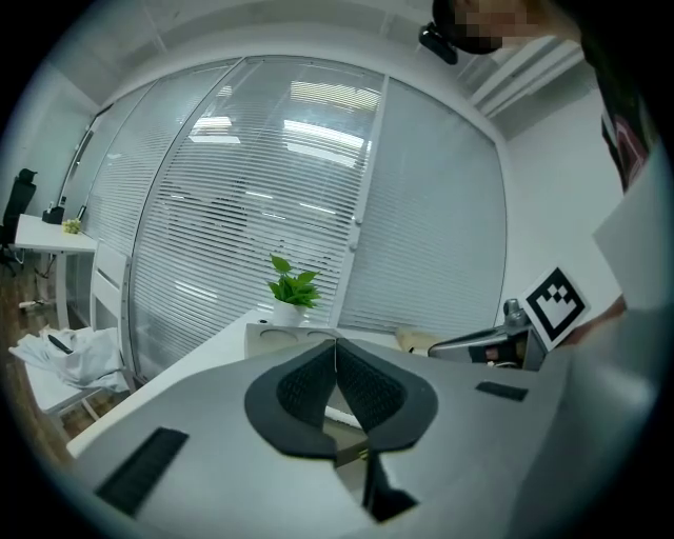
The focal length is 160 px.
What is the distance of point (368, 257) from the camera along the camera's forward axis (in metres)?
0.645

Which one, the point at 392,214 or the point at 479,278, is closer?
the point at 392,214

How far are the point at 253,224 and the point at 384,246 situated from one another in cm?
54.6

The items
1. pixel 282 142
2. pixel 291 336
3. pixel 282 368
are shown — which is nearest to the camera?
pixel 282 368

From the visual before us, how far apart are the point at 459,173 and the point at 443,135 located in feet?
0.958

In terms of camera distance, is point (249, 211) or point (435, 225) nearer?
point (249, 211)

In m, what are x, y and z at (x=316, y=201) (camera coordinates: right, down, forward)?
(-0.080, -0.265, 0.611)

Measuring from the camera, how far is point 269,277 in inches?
22.89

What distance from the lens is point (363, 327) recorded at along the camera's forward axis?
0.640 metres

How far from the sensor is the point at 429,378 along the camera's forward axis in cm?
5.6

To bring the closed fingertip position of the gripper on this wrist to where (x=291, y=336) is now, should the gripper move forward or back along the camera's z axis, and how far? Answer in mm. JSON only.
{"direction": "forward", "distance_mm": 223}

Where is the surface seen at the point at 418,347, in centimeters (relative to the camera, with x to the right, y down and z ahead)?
(25.7, 25.3, 43.3)

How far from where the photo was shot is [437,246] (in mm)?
698

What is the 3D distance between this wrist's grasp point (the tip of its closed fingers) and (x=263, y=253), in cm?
56.0

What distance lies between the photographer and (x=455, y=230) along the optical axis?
719 millimetres

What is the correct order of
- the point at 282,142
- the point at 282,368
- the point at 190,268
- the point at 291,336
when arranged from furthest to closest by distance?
the point at 282,142
the point at 190,268
the point at 291,336
the point at 282,368

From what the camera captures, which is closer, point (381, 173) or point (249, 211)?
point (249, 211)

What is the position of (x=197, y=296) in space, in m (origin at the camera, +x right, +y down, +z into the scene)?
(-0.578, 0.122, 0.533)

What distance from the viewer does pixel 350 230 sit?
2.047 feet

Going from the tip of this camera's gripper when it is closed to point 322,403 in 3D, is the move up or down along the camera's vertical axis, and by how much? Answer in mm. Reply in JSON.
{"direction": "down", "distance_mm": 37}

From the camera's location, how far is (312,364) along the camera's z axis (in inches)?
3.13

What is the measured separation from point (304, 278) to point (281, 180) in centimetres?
42.3

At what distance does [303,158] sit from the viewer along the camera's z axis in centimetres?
60.3

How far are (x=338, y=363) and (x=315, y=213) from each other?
588mm

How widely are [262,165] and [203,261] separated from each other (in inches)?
18.60

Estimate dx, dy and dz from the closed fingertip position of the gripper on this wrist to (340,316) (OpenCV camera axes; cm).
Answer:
(1.0, 14.6, 51.6)

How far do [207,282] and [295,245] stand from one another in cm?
39.6
